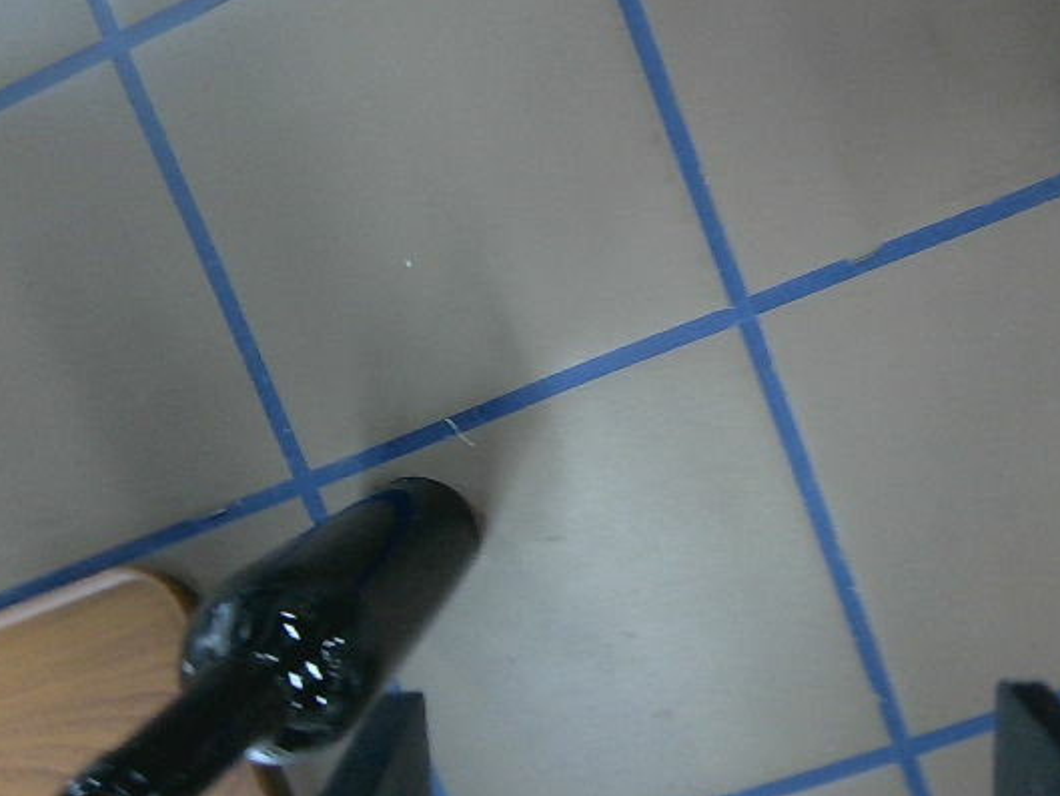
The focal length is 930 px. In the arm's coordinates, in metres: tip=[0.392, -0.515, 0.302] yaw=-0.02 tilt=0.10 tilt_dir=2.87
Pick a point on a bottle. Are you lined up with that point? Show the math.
Bottle: at (295, 644)
Where the gripper would land: (721, 441)
Gap right in the image ≈ -0.138 m
Gap up in the image ≈ -0.042 m
Image right, in the arm's axes = (cos(yaw), sin(yaw)) = (cos(-0.02), sin(-0.02)) = (1.000, -0.020)
Image up, in the arm's axes = (-sin(yaw), cos(yaw)) = (0.020, 1.000)
Move = gap right * image right + gap up * image up = -0.138 * (1.000, -0.020) + (-0.042) * (0.020, 1.000) = (-0.139, -0.039) m
New position = tip + move = (0.392, -0.515) + (-0.139, -0.039) = (0.253, -0.554) m
Distance to move = sqrt((-0.139)^2 + (-0.039)^2) = 0.144 m
Lined up (within 0.02 m)? 0.144 >= 0.02, so no
